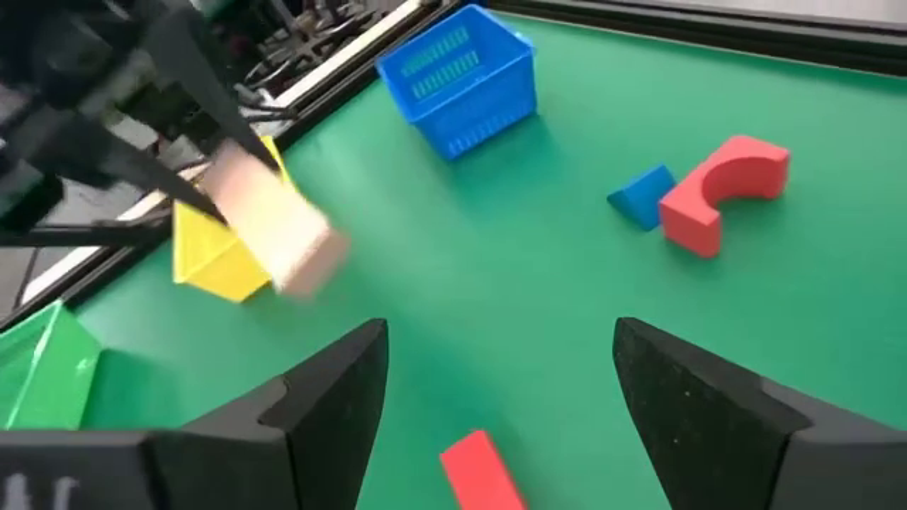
Prompt: Which of left or right would make the claim 'the blue block at (634,199) isn't on the gripper's ___' the truth, judging by the camera view?
Response: left

Prompt: To centre the yellow tray at (216,267), which direction would be productive to pan, right or left?
Response: left

Prompt: Which direction, right or left, would you tug the green tray at (48,347) to get it farther from the middle of the image?
Response: left

Prompt: Is the claim 'the red block at (741,172) is not on the right side of the photo' correct?
Response: no

